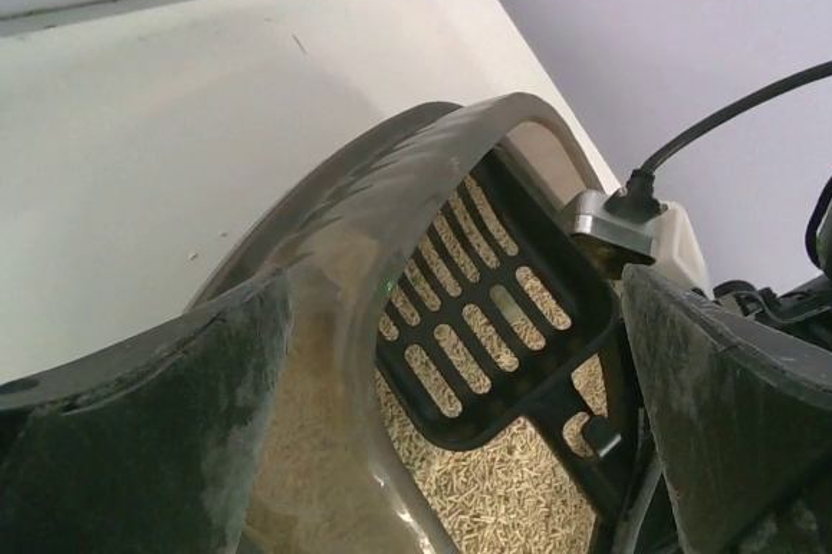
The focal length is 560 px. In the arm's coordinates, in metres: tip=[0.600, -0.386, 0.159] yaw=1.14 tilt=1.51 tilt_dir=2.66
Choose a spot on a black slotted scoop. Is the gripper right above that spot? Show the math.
Black slotted scoop: at (482, 325)
Spot straight below the gripper: (241, 391)
Error right in the picture ≈ 0.063 m
Error up in the picture ≈ 0.023 m
Picture right, in the arm's axes = (cos(yaw), sin(yaw)) = (cos(1.14), sin(1.14)) = (0.418, 0.909)
Picture up, in the arm's axes = (-sin(yaw), cos(yaw)) = (-0.909, 0.418)
Move = error right * picture right + error up * picture up = 0.063 * (0.418, 0.909) + 0.023 * (-0.909, 0.418) = (0.005, 0.067) m
Target = tip + move = (0.600, -0.386) + (0.005, 0.067) = (0.605, -0.319) m
Length of the move = sqrt(0.005^2 + 0.067^2) = 0.067 m
Lined up (within 0.02 m)? 0.067 >= 0.02, so no
